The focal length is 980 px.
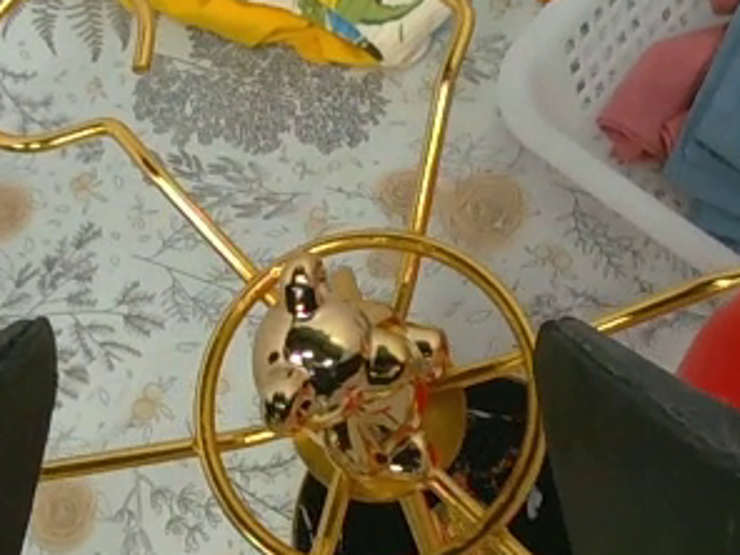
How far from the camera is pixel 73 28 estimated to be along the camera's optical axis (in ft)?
1.970

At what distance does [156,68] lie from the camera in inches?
22.78

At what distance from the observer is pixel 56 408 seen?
20.16 inches

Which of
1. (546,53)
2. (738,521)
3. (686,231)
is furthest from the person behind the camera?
(546,53)

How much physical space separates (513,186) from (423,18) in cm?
9.8

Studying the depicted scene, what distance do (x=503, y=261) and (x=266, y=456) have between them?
153 millimetres

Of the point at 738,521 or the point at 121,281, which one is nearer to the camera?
the point at 738,521

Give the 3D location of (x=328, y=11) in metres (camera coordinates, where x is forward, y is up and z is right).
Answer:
(0.523, 0.144, -0.023)

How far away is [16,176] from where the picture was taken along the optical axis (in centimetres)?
56.8

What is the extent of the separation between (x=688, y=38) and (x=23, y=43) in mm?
397

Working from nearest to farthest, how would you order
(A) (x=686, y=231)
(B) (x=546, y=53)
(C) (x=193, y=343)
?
(A) (x=686, y=231) < (B) (x=546, y=53) < (C) (x=193, y=343)

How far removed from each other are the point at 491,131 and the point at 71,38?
272 mm

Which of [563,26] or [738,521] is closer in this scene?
[738,521]

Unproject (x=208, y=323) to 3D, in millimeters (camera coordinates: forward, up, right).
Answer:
(515, -24, -85)

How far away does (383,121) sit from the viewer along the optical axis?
1.769ft

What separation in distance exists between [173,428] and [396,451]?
13.57 inches

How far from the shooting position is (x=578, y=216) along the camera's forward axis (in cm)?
50.1

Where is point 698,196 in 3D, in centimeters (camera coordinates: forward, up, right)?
(47.2, 3.9, 15.5)

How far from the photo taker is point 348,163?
1.750 feet

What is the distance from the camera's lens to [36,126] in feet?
1.899

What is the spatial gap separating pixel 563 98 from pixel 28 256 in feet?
1.011

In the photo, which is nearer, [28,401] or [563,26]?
[28,401]

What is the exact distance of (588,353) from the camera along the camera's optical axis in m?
0.130
